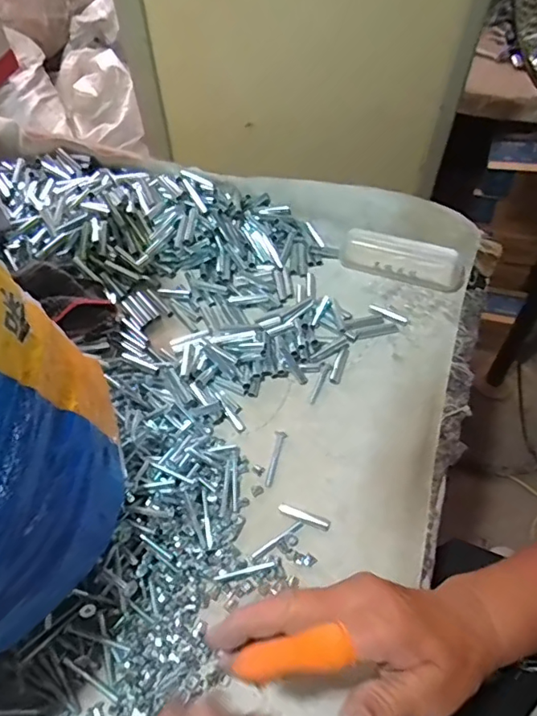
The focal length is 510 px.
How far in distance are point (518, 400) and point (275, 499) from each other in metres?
0.987

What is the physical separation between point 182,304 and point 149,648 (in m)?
0.355

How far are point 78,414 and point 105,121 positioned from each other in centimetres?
77.2

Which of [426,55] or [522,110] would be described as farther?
[522,110]

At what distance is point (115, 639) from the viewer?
40.6cm

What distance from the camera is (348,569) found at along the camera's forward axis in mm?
438

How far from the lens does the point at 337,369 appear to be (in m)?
0.550

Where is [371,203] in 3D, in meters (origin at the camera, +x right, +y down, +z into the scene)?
(0.126, -0.187, 0.623)

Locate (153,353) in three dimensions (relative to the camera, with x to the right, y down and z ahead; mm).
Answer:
(-129, -5, 574)

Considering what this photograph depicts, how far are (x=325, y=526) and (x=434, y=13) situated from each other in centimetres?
65.4

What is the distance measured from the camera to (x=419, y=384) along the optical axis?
0.545 meters

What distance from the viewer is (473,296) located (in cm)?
61.1

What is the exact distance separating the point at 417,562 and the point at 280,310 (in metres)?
0.300

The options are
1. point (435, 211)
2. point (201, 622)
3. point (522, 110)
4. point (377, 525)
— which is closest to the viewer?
point (201, 622)

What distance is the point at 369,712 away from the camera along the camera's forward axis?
277 millimetres

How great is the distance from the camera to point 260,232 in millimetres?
648

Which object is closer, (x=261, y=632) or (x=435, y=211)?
(x=261, y=632)

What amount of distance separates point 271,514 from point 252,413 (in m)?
0.107

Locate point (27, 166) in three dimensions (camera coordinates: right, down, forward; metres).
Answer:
(-0.341, -0.272, 0.725)

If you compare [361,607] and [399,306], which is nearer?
[361,607]

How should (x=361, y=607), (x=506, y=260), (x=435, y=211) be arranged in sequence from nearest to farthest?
(x=361, y=607), (x=435, y=211), (x=506, y=260)

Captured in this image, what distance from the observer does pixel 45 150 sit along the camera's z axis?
28.78 inches

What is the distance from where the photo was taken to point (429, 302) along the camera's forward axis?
60.3 cm
